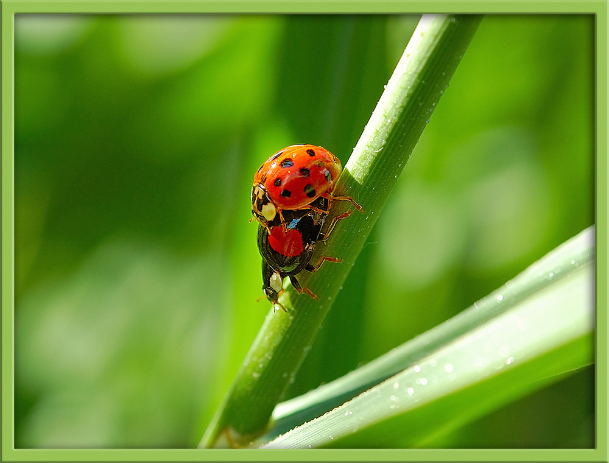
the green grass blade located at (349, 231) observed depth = 4.8 centimetres
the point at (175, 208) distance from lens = 7.6 centimetres
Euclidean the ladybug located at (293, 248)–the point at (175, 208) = 2.6 centimetres
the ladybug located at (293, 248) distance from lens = 5.3 centimetres
